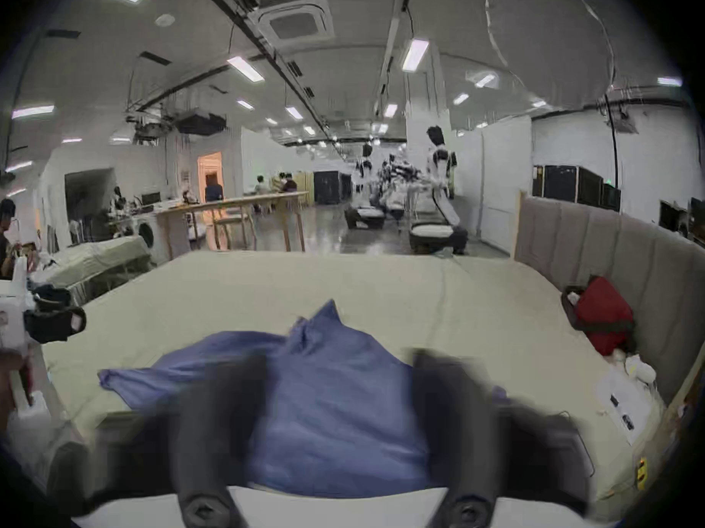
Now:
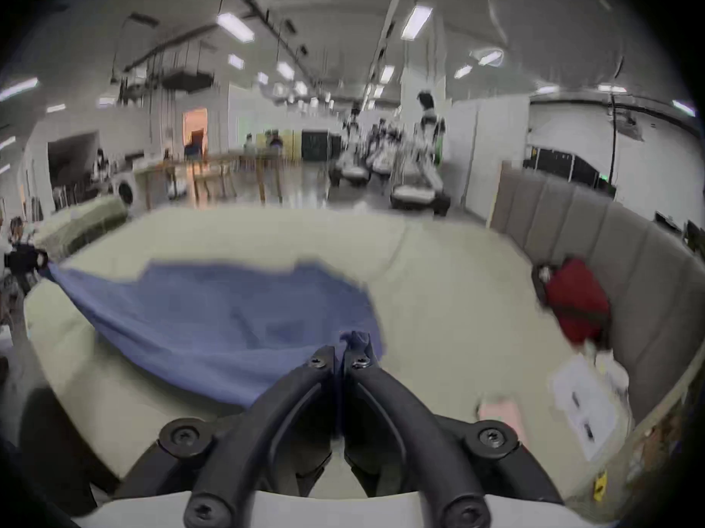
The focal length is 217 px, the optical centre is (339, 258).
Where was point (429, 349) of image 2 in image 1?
[493, 385]
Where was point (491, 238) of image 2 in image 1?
[519, 272]
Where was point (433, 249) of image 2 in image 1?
[474, 292]
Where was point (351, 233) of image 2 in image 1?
[398, 284]
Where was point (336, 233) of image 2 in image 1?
[384, 285]
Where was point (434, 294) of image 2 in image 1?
[486, 335]
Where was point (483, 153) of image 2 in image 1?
[492, 181]
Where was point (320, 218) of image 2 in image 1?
[363, 269]
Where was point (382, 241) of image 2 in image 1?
[428, 289]
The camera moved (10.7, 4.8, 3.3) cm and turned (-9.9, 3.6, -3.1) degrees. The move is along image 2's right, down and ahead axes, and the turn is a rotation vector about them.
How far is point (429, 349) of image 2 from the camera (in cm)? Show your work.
In image 1: (493, 385)
Lens distortion: too large to triangulate
Depth ≈ 30.1 cm
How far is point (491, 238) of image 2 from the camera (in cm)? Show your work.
In image 1: (519, 272)
Lens distortion: too large to triangulate
Depth ≈ 69.3 cm
